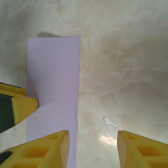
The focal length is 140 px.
the small white chip @ x=109, y=121 forward separation from the jaw tips along the gripper's axis: 2 inches
the small white chip @ x=109, y=121 lateral side vs the fingertips: Right
